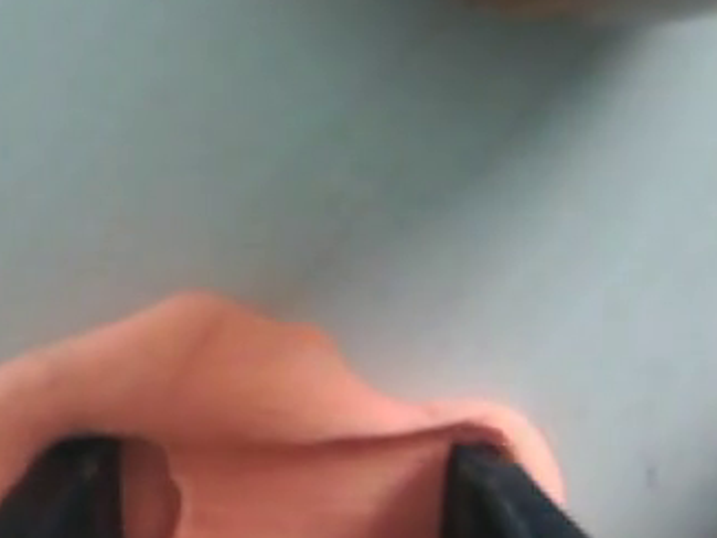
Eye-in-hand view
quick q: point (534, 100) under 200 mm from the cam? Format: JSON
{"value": true}
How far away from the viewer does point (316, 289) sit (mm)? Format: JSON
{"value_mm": 115}
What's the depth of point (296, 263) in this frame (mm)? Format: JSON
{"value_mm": 114}
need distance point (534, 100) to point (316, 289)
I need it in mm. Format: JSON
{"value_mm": 31}
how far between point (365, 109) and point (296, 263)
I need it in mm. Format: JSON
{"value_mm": 18}
